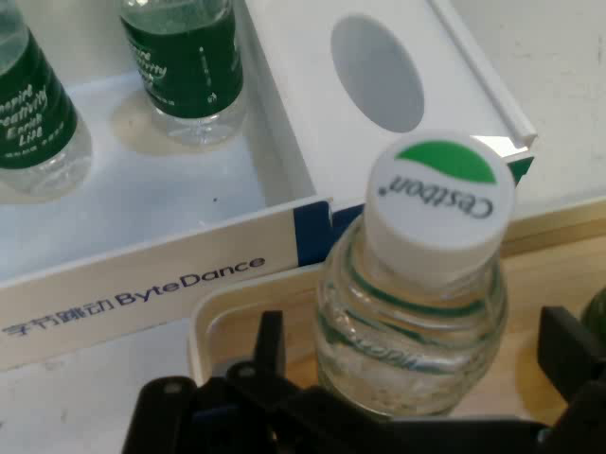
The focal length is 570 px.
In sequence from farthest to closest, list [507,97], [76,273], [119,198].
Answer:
[119,198] > [507,97] > [76,273]

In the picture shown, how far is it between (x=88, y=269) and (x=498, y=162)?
18.5cm

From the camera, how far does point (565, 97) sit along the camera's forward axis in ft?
1.254

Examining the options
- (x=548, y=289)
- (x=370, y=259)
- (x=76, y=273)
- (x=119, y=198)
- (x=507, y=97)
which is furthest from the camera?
(x=119, y=198)

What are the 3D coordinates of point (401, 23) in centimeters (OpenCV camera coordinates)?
(5.4, -11.1, 31.5)

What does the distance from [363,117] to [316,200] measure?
5.4 cm

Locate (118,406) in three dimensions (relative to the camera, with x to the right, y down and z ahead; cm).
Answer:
(-9.4, 9.2, 29.5)

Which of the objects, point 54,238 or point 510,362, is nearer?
point 510,362

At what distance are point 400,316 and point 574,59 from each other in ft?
1.088

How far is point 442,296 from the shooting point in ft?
0.451

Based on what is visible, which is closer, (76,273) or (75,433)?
(76,273)

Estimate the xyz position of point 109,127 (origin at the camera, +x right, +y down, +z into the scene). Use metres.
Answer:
(-0.129, -0.066, 0.384)

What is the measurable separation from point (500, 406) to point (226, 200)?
19.0 cm

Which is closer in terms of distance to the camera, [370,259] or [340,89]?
[370,259]

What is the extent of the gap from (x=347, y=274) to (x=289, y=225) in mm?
117

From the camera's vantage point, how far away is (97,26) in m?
0.366

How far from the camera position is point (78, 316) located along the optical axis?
280 mm

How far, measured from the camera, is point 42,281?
0.244m

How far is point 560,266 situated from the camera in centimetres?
31.9

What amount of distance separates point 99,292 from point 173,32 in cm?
13.1

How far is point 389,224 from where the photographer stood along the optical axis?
0.119 m

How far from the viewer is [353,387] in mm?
183

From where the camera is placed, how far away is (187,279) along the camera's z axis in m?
0.283
